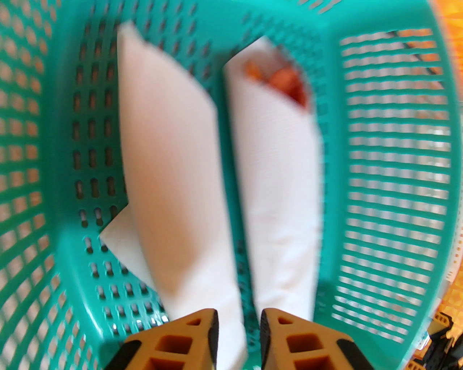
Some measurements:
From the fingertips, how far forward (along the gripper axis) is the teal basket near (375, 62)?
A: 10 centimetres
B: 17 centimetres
A

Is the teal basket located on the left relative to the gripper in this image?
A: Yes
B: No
B

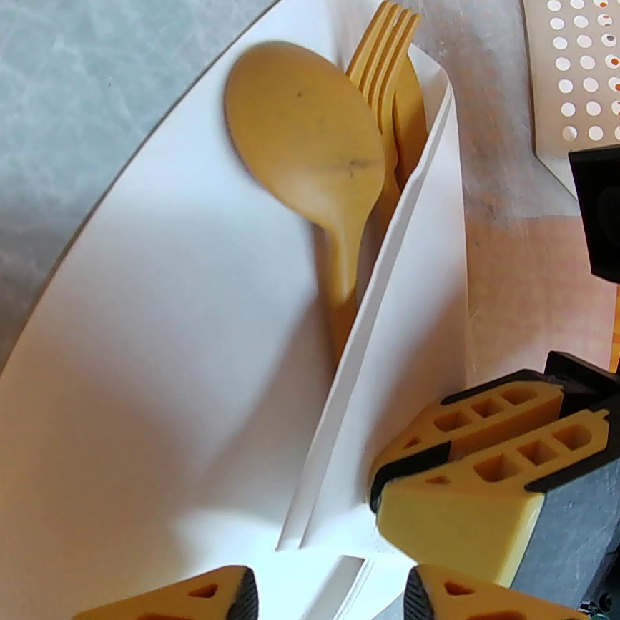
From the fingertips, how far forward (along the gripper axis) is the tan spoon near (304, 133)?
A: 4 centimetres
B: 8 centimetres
A

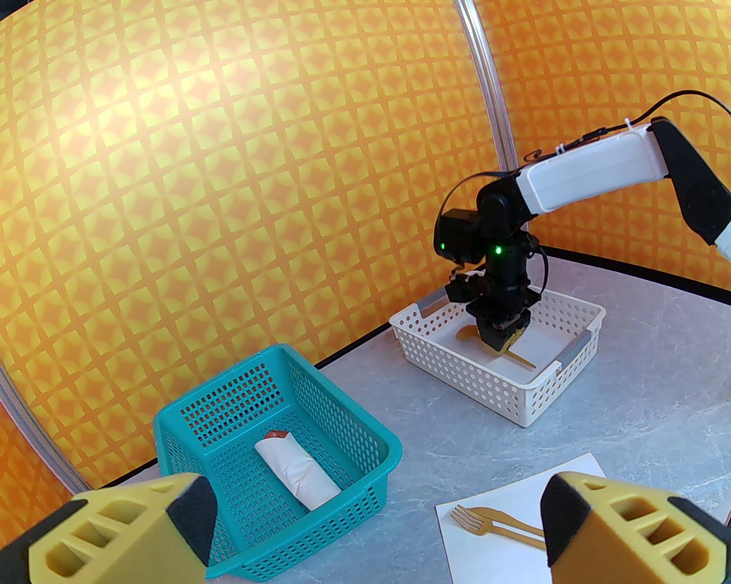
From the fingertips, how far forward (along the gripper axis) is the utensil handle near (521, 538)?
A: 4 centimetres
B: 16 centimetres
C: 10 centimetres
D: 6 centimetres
C

